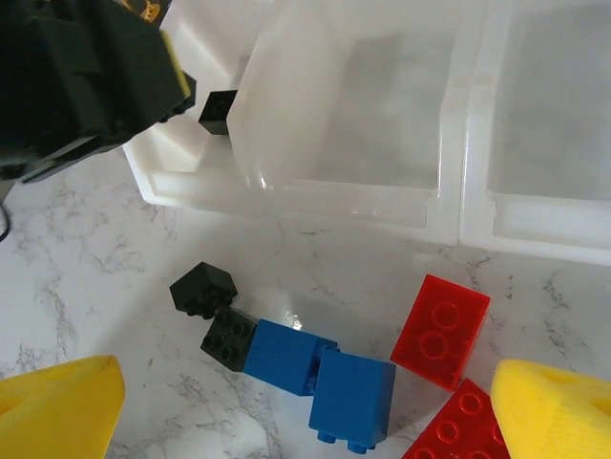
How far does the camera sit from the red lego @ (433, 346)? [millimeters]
Approximately 181 mm.
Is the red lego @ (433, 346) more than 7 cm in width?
No.
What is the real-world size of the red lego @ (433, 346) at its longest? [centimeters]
Approximately 4.7 cm.
